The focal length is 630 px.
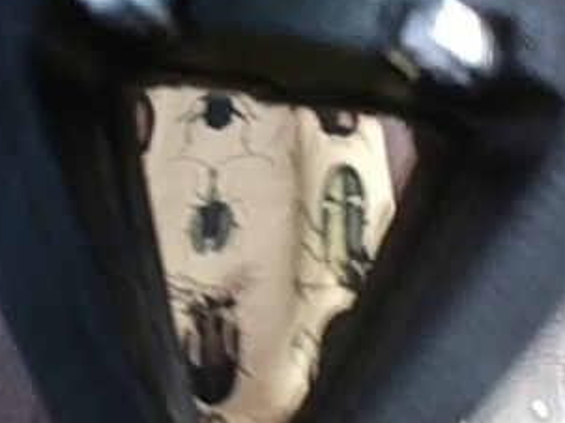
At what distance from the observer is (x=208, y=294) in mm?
122

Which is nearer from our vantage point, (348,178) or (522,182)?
(522,182)

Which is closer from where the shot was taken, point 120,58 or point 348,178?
point 120,58

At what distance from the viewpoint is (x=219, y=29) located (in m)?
0.037

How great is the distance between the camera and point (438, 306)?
0.150 ft

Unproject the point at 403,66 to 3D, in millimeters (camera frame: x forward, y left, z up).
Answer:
(40, -8, 10)

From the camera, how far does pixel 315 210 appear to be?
0.440 ft

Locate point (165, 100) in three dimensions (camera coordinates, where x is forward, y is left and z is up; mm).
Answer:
(153, 29, 28)

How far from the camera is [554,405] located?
0.115m

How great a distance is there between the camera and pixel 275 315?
119 millimetres

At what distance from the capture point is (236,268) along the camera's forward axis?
0.410 ft

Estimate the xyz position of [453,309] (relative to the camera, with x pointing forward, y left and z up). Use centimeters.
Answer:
(4.5, -1.2, -0.7)

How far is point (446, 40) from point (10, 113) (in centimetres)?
2.8

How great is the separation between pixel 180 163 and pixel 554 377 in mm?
94

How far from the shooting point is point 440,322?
4.5cm

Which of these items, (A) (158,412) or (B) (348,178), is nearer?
(A) (158,412)

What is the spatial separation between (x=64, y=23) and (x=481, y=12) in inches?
1.04

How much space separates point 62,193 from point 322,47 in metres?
0.020

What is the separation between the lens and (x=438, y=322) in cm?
4.5

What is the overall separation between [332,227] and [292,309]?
0.022 metres
